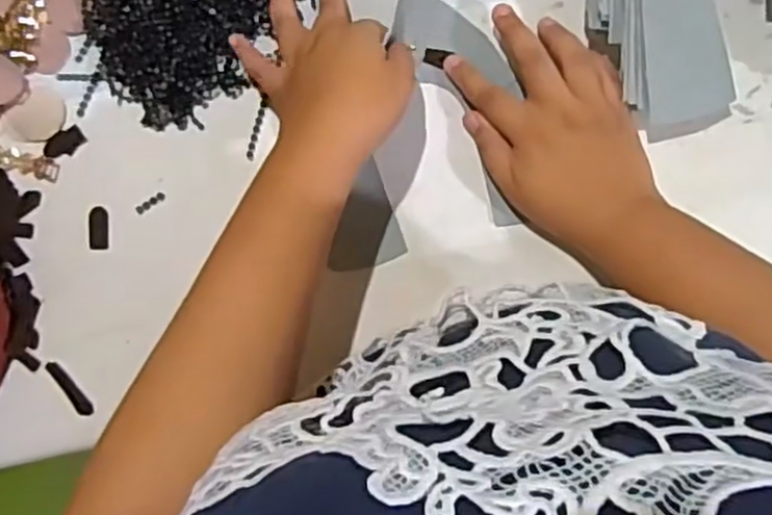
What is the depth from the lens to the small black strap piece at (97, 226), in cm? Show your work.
Edge pixels: (98, 206), (98, 251)
True size parallel to the image plane ≈ 3.0 cm
Apparent size = 251 - 206 = 45 px
Focal length ≈ 750 px
Distance from the camera = focal length * true size / apparent size = 750 * 3.0 / 45 = 50.0 cm
